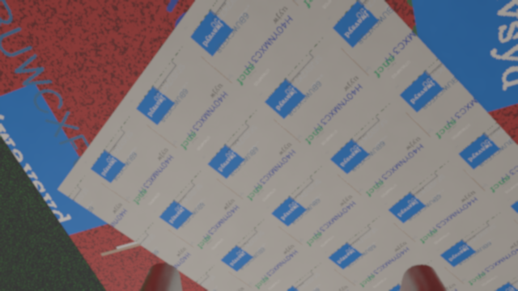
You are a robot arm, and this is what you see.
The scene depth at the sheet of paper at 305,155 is 0.194 m.
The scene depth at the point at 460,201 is 0.201 m.
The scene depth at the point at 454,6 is 0.161 m.
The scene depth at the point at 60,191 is 0.210 m.
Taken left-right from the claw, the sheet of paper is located 0.016 m right.
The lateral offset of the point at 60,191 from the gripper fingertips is 0.140 m left.
